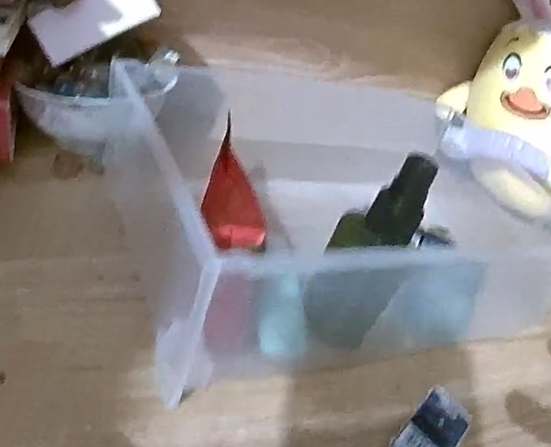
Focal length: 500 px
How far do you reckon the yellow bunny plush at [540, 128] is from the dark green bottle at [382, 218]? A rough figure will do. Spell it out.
Two hundred sixty-five millimetres.
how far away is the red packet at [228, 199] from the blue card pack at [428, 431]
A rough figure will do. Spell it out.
One hundred thirty-six millimetres.
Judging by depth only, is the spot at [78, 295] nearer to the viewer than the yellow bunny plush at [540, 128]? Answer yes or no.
Yes.
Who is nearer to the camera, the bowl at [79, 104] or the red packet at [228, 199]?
The red packet.
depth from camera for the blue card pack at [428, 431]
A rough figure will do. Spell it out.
Two hundred seven millimetres.
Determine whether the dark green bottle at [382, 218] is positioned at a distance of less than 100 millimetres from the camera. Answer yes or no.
No.
